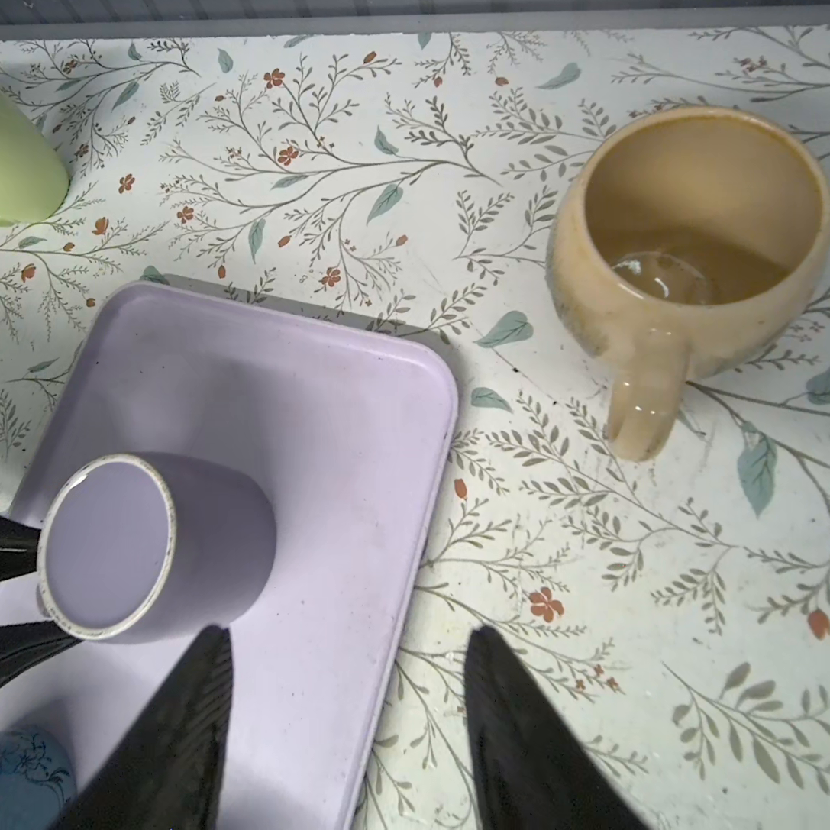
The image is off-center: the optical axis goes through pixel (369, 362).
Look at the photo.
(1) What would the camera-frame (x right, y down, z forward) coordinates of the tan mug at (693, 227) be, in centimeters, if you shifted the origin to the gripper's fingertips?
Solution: (16.9, -11.1, 15.5)
